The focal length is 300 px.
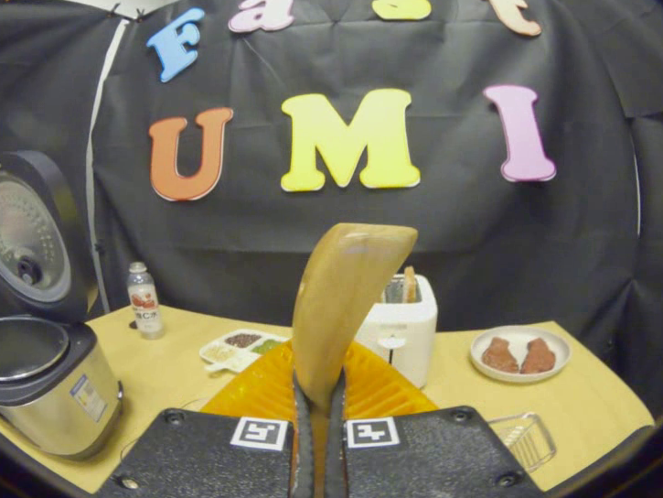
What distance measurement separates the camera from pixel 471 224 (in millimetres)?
658

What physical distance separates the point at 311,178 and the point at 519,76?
27.79 inches

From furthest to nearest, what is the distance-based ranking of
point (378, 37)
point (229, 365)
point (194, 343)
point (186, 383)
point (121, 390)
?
1. point (378, 37)
2. point (194, 343)
3. point (229, 365)
4. point (186, 383)
5. point (121, 390)

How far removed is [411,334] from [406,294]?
9.8cm

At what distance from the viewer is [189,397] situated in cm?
37.5

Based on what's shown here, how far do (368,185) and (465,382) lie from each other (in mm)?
540

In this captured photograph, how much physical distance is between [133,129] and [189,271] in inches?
23.24

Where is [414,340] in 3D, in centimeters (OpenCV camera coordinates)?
(11.7, 14.6, 38.5)

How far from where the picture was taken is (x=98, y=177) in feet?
2.496

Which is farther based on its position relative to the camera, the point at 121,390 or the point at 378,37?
the point at 378,37

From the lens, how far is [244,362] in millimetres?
493

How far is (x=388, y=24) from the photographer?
63.6 centimetres

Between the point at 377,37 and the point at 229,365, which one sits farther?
the point at 377,37

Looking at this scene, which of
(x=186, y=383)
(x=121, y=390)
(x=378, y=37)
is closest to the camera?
(x=121, y=390)

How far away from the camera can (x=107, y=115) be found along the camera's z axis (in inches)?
29.07

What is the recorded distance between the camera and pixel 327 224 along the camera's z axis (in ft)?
2.384

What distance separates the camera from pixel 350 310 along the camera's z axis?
9.3 centimetres

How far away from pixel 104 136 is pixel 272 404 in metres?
1.147

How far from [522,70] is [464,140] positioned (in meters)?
0.359

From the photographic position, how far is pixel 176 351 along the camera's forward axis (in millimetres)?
519

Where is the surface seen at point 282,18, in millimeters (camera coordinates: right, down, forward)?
(-147, -843, 666)

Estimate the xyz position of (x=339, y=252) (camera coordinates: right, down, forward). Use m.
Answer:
(0.003, 0.001, 0.088)

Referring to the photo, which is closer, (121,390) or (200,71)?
(121,390)
